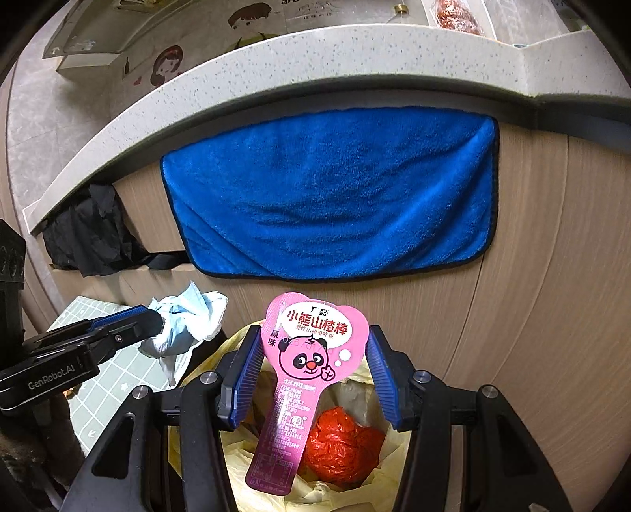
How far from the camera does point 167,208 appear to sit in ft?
0.88

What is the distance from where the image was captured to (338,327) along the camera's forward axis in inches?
4.48

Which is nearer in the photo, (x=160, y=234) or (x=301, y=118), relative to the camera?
(x=301, y=118)

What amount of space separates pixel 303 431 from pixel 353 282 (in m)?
0.19

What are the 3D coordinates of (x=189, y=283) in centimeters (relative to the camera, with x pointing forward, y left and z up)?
(32.6, 18.5, -2.6)

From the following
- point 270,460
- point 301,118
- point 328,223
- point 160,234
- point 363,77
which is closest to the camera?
point 270,460

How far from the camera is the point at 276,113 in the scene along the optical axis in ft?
0.63

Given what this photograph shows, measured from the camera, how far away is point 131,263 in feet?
1.15

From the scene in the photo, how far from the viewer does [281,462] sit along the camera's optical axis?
0.08m

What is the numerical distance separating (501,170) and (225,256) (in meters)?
0.32

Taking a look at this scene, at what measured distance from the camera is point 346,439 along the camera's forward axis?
240mm

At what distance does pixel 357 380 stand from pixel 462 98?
1.031ft

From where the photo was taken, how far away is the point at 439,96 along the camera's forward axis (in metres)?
0.15

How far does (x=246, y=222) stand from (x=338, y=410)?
0.26 meters

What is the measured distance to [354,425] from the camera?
260 millimetres

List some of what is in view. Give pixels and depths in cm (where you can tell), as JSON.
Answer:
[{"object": "cabinet", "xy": [552, 276]}, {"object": "bin bag", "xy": [355, 485]}, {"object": "counter", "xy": [276, 67], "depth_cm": 15.1}, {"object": "blue towel", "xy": [335, 197], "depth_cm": 21.5}, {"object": "pink wrapper", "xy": [312, 355], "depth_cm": 10.8}]

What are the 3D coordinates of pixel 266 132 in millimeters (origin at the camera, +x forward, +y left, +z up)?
(197, 44, 124)

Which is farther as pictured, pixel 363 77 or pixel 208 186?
pixel 208 186
